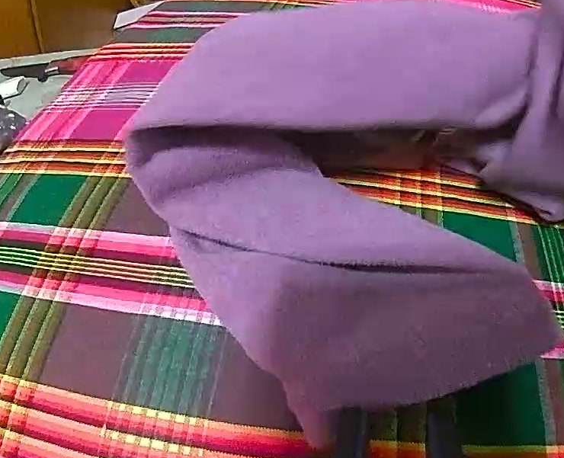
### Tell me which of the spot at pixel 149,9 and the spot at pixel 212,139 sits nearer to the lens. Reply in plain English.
The nearer one is the spot at pixel 212,139.

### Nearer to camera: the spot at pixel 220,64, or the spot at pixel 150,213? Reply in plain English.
Should be the spot at pixel 220,64.

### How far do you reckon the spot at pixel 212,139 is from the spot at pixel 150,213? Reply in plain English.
It comes to 0.057 meters.

